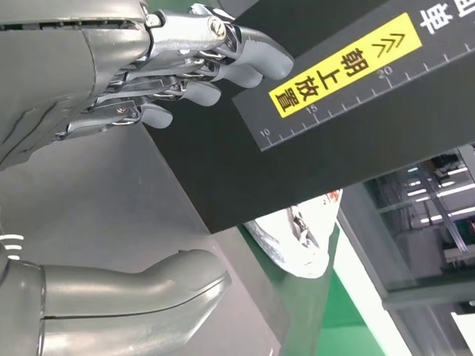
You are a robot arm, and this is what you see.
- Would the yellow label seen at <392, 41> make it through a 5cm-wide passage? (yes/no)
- yes
